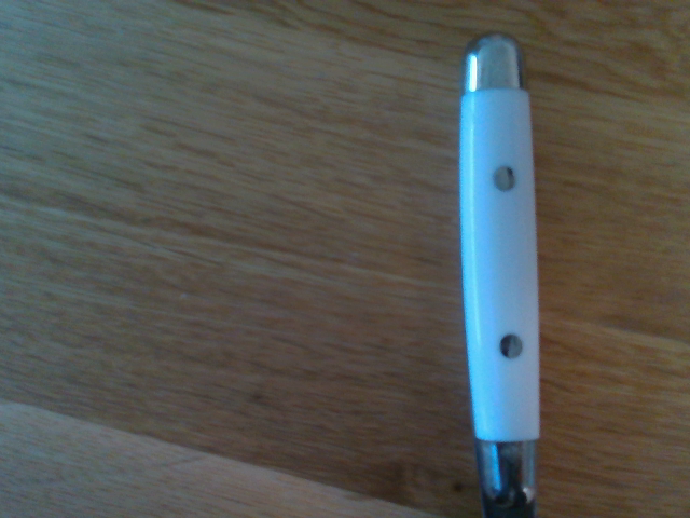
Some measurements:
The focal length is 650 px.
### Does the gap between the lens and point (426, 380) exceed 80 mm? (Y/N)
Y

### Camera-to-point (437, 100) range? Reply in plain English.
Around 152 mm.

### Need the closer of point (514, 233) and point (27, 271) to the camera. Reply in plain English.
The nearer one is point (514, 233).

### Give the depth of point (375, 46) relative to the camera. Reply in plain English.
I'd estimate 154 mm.

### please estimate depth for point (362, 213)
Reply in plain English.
About 152 mm.

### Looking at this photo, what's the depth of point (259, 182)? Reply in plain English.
Approximately 154 mm.

